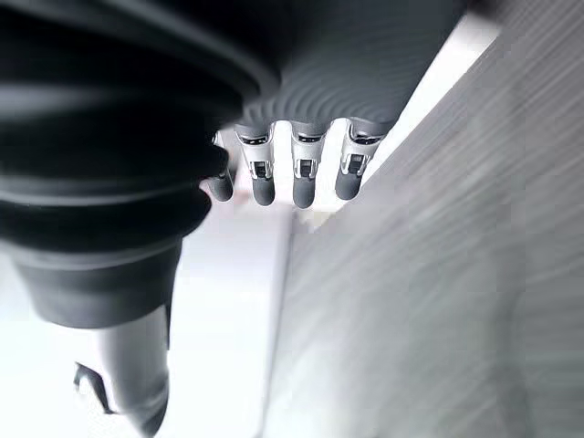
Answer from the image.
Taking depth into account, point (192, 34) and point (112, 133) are 4.5 cm apart.
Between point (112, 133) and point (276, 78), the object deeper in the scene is point (276, 78).
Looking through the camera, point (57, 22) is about 9.5 cm away.
